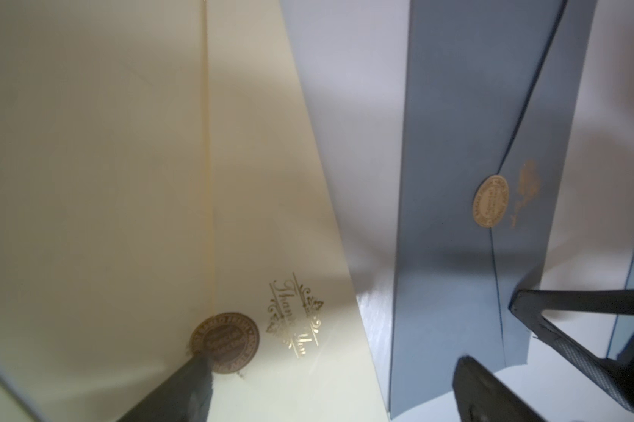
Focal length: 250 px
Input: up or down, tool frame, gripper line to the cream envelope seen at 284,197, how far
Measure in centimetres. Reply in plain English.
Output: Offset is 5.3 centimeters up.
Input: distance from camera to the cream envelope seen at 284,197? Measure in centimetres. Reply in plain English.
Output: It's roughly 9.7 centimeters from the lens.
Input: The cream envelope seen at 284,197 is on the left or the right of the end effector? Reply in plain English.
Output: That's left.
